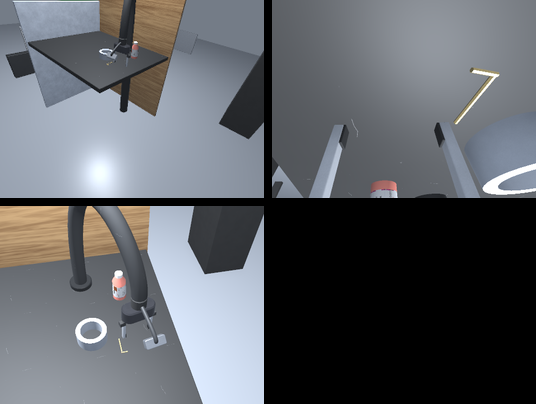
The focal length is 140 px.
Measured from the camera, the closer of point x=407, y=186 and the hex key at x=480, y=90 is the hex key at x=480, y=90.
Measured from the camera, the closer of point x=462, y=76 and point x=361, y=186 is point x=462, y=76.
Measured from the camera, the closer of point x=494, y=104 and point x=419, y=85 is point x=419, y=85.
The depth of point x=382, y=45 is 9.1 cm.
Along the camera's viewing axis, point x=329, y=83 is 10.2 cm out.
